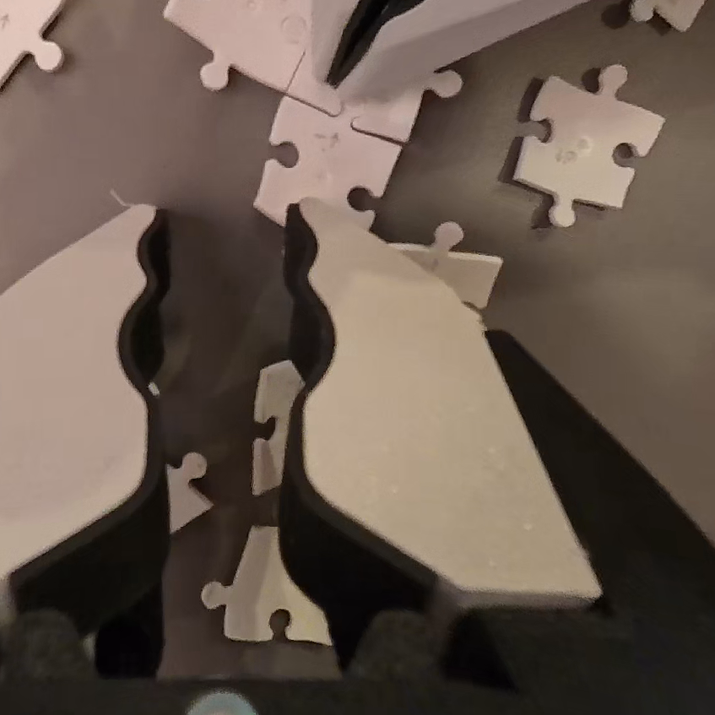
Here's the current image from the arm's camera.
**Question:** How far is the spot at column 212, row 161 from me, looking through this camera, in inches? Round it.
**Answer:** 5 in

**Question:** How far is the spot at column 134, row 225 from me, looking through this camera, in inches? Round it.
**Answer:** 4 in

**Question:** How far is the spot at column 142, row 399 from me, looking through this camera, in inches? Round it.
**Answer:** 3 in

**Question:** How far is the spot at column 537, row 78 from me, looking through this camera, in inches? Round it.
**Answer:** 6 in

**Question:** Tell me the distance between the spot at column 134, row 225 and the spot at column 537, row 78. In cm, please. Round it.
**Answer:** 10 cm

